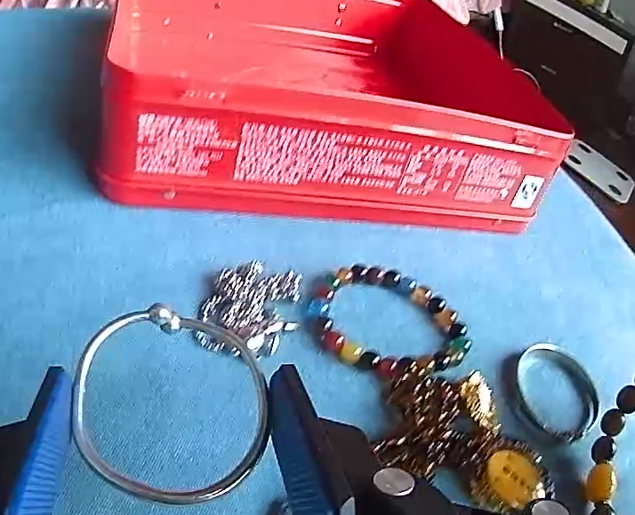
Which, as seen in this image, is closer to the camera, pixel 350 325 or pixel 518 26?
pixel 350 325

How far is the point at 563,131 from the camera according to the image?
0.926ft

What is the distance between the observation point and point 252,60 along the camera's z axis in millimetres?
393

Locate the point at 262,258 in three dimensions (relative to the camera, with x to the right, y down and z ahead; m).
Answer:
(-0.024, 0.001, 0.238)

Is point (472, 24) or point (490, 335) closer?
point (490, 335)

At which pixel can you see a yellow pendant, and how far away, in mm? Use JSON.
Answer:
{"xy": [514, 474], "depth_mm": 182}

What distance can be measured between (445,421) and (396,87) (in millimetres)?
304

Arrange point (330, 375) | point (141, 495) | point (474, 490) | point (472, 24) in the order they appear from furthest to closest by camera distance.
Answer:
point (472, 24), point (330, 375), point (474, 490), point (141, 495)

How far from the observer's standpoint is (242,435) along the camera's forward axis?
0.174m

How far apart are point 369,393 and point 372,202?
10.2 cm

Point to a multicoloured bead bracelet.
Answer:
[389, 322]

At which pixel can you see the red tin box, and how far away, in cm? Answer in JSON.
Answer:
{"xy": [311, 159], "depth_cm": 24.4}

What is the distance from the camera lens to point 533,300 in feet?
0.891

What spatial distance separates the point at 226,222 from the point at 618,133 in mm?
2363

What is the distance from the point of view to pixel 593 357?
25.4cm

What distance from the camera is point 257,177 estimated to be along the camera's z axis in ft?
0.799

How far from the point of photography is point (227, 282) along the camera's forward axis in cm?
21.4

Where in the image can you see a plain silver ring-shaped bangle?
[556, 391]

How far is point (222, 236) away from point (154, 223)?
31 mm

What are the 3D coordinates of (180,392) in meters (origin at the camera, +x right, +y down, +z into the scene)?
(-0.045, 0.047, 0.179)

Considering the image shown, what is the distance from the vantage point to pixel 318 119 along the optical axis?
22.9cm

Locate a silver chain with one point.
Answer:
[246, 307]
